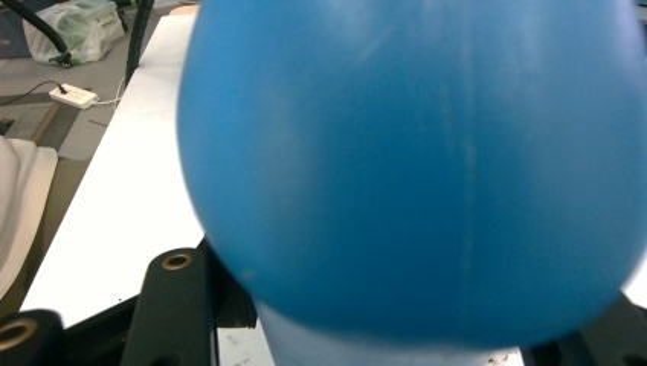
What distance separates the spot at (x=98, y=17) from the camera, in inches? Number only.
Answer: 67.5
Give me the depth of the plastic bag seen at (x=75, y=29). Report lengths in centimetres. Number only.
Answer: 166.9
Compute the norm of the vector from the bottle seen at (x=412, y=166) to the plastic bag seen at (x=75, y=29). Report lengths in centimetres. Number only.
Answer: 219.9
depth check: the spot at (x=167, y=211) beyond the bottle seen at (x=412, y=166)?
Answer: yes
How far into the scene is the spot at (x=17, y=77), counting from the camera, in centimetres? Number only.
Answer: 159.0
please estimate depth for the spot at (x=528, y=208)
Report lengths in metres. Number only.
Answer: 0.050
